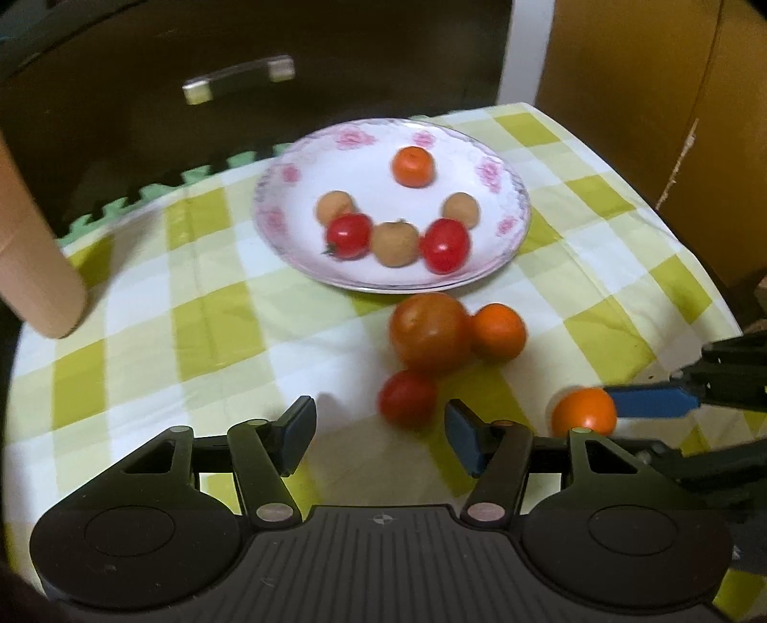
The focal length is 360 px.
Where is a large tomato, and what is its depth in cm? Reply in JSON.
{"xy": [429, 331], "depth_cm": 16.4}
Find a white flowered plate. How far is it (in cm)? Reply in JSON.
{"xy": [365, 173], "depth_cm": 26.7}
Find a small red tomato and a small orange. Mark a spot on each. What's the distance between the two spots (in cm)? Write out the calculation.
Small red tomato: pixel (408, 398), depth: about 16.4 cm
Small orange: pixel (499, 331), depth: about 17.6 cm
Gap across the image: about 5.6 cm
Depth gap = 17.6 - 16.4 = 1.2 cm
Distance = sqrt(gap across the image^2 + depth gap^2) = sqrt(5.6^2 + 1.2^2) = 5.7 cm
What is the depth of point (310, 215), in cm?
24.1
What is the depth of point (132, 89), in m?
0.198
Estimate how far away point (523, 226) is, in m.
0.205
